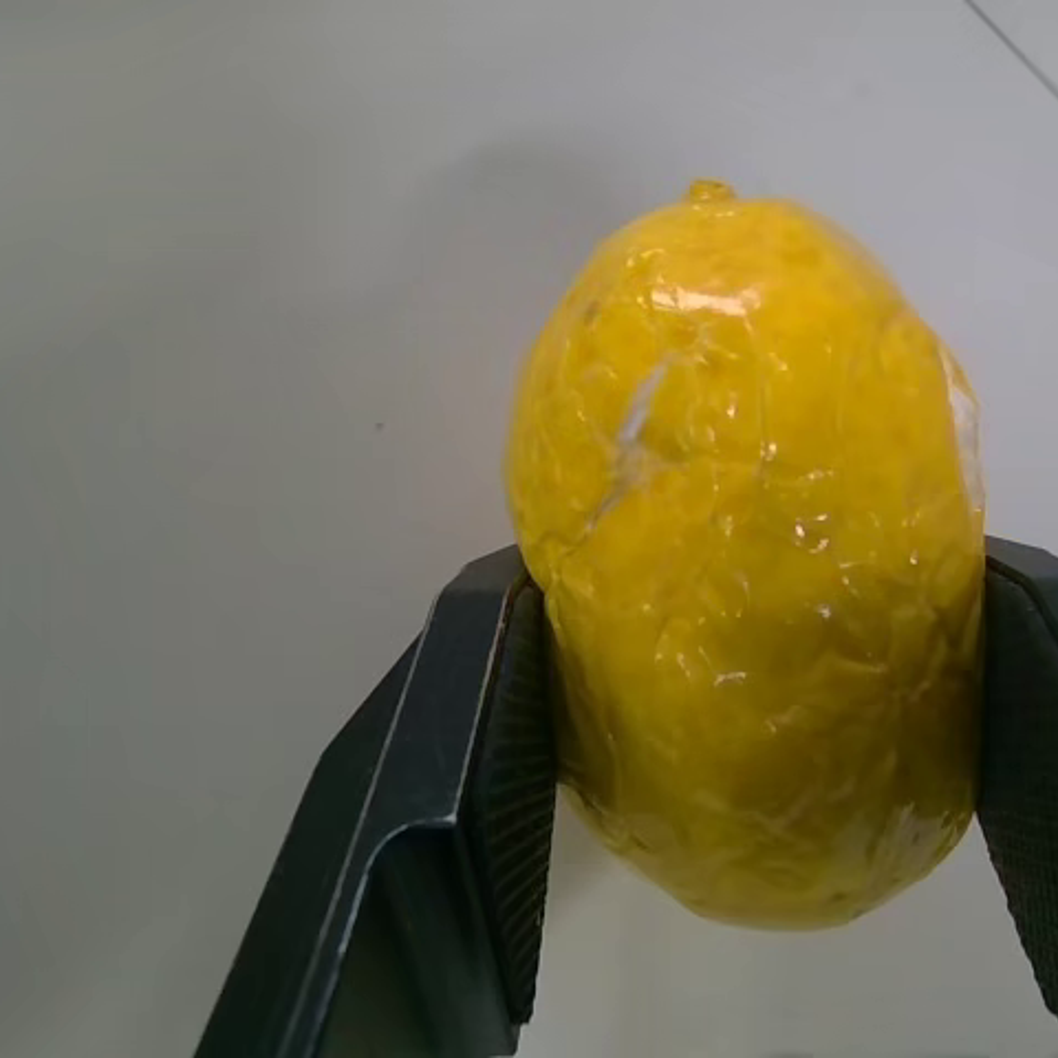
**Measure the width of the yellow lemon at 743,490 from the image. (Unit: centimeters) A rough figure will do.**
4

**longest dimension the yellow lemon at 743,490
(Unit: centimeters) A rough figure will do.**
7

